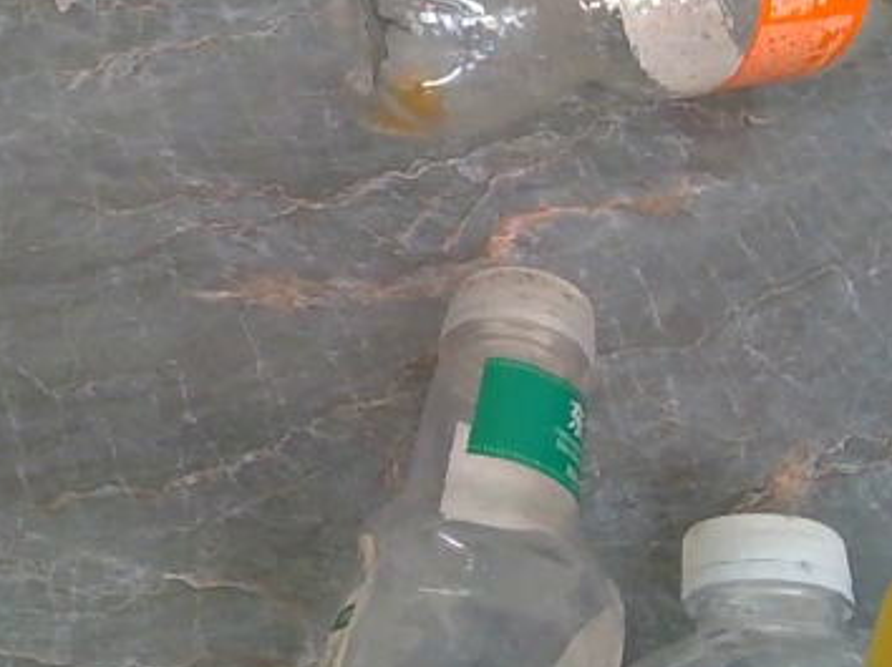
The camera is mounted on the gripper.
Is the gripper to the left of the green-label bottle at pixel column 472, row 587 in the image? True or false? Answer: True
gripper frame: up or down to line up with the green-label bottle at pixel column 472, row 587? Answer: Down
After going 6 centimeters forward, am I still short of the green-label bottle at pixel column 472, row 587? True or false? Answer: True
